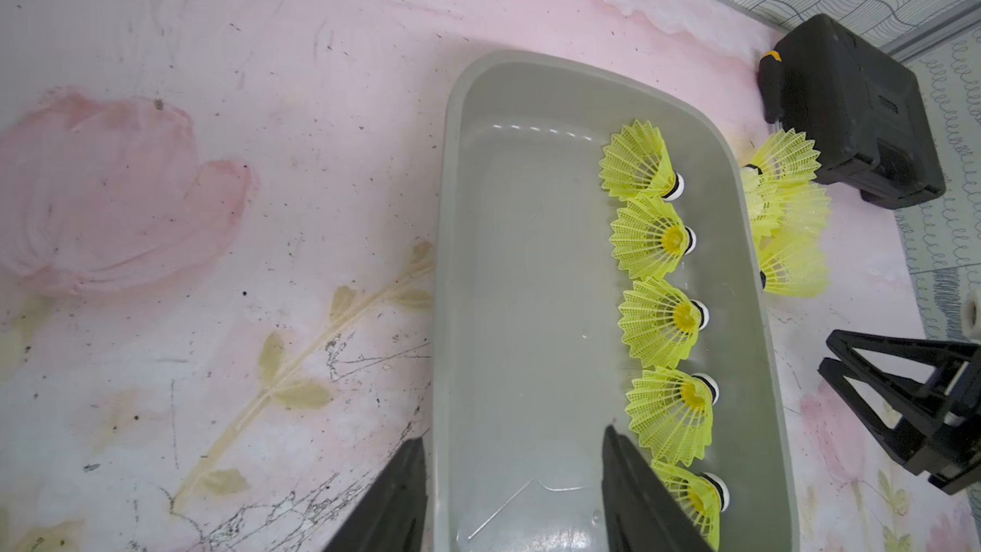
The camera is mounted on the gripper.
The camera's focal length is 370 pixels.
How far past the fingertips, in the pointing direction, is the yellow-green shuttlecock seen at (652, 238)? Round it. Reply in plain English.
9 in along the approach axis.
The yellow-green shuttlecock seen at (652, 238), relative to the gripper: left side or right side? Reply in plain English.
Hmm, right.
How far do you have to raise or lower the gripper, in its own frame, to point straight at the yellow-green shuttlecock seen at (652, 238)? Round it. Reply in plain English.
It's 2 in down.
